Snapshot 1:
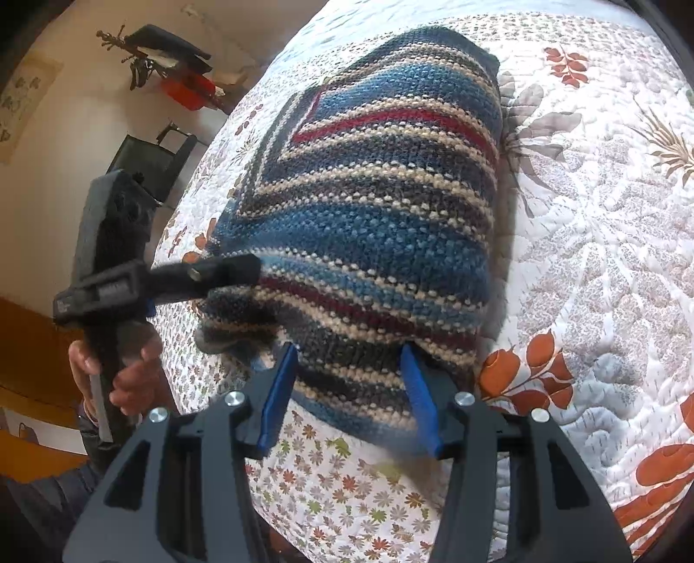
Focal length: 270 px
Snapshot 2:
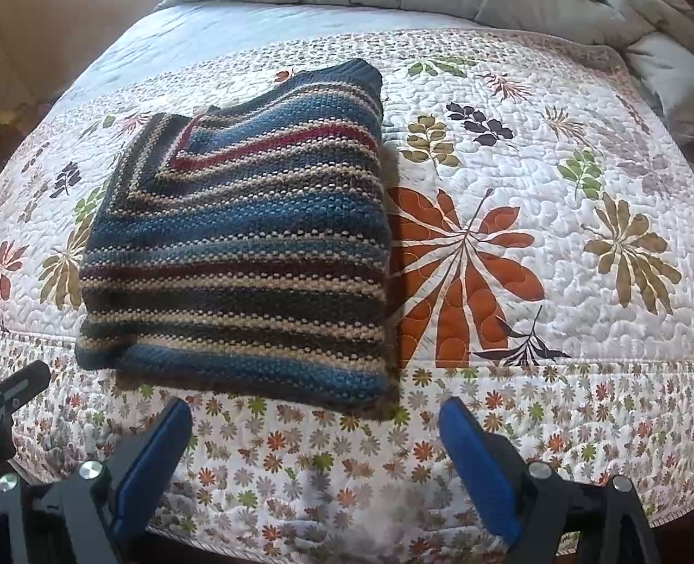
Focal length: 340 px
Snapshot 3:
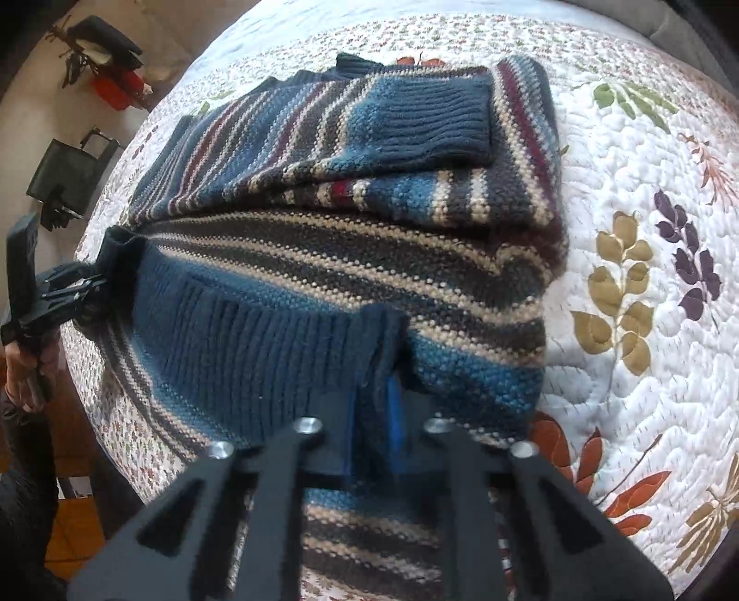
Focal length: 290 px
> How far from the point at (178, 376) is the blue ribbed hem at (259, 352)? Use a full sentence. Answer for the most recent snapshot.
The Euclidean distance from the blue ribbed hem at (259, 352) to the point at (178, 376) measures 8.1 cm.
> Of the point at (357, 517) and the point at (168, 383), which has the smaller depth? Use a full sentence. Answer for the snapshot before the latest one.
Of the point at (168, 383) and the point at (357, 517), the one nearer the lens is the point at (357, 517).
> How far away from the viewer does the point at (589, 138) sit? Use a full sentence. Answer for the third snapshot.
Looking through the camera, the point at (589, 138) is about 13.3 cm away.
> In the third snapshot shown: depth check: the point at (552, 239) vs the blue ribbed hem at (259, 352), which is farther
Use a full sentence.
Of the point at (552, 239) and the blue ribbed hem at (259, 352), the one sitting further away is the blue ribbed hem at (259, 352).
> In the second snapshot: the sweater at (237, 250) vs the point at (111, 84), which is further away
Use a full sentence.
Comparing the sweater at (237, 250) with the point at (111, 84), the object at greater depth is the point at (111, 84).
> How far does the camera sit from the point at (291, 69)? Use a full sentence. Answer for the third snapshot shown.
The z-distance from the camera to the point at (291, 69) is 29.0 cm.
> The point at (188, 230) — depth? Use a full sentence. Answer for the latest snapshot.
Judging by eye, the point at (188, 230) is 21.9 cm from the camera.
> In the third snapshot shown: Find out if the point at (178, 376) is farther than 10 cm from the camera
Yes
